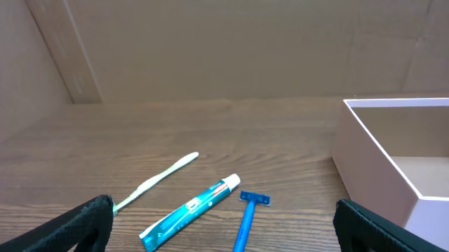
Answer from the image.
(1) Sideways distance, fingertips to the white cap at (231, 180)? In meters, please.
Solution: My estimate is 0.010 metres to the right.
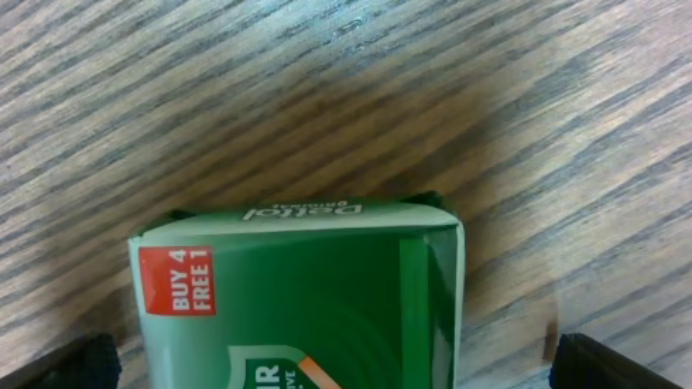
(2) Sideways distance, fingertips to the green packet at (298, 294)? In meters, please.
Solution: My estimate is 0.004 metres to the left.
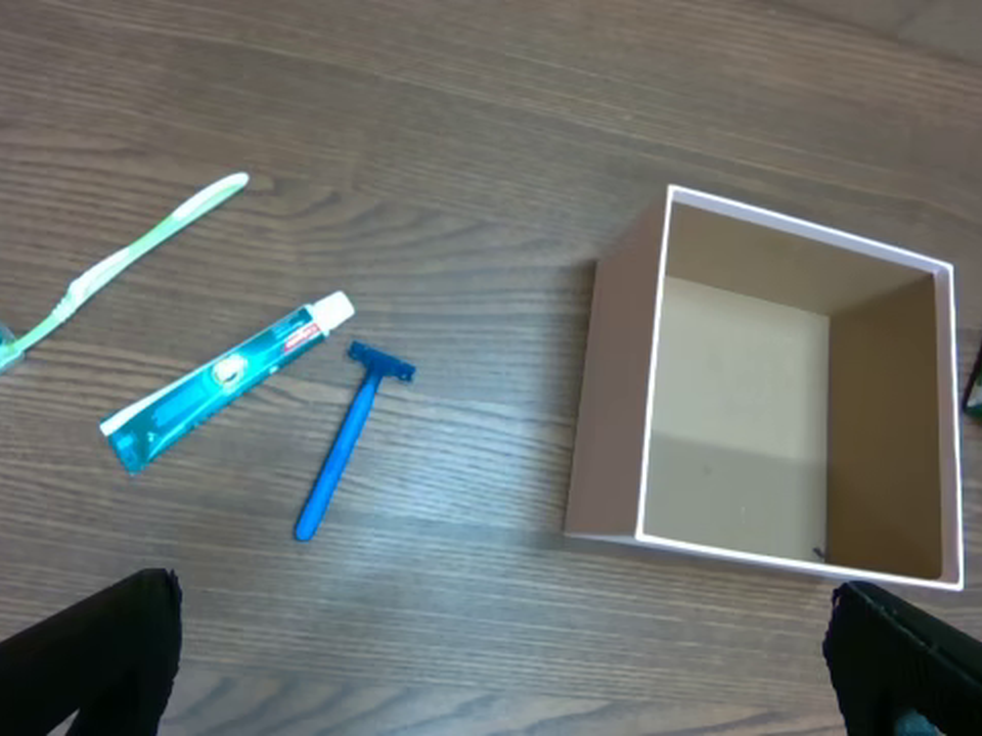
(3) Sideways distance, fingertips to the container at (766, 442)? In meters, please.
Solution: My estimate is 0.175 metres to the right.
